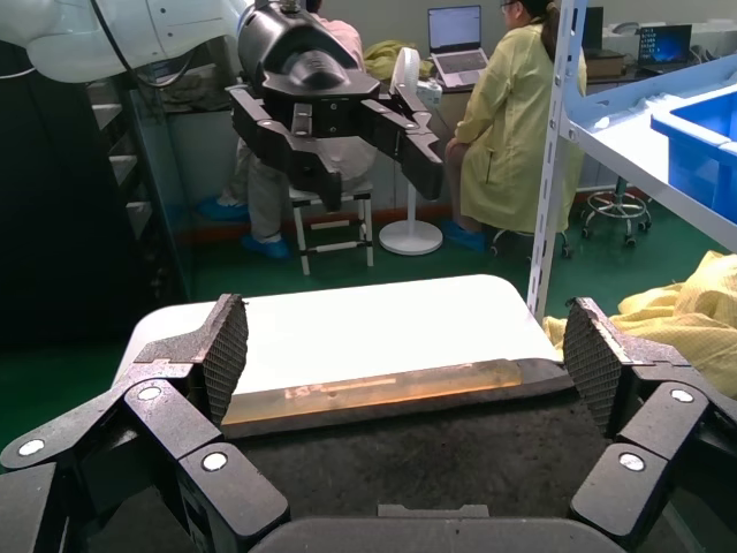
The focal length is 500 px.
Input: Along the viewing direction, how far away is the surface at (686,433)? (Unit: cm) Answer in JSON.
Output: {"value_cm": 8.7}
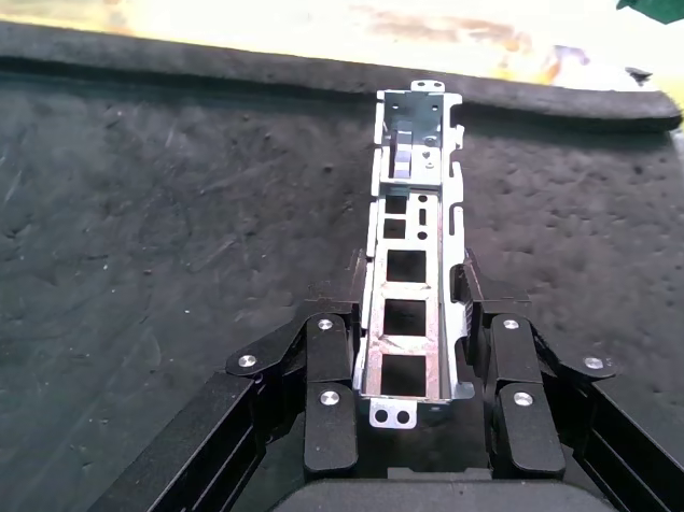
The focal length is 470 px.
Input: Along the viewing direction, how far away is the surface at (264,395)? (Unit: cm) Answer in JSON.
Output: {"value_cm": 10.3}
